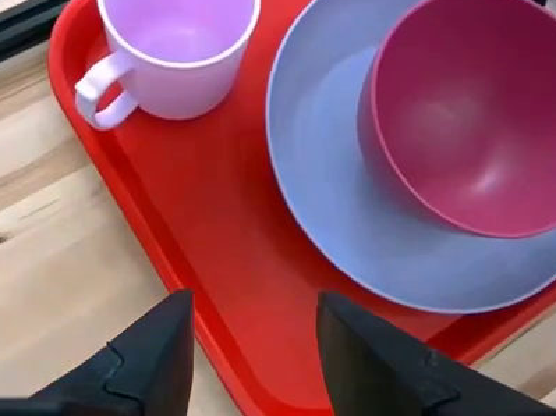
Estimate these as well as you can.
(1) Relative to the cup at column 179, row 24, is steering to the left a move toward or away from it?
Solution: toward
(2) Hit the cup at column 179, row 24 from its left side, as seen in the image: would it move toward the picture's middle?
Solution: yes
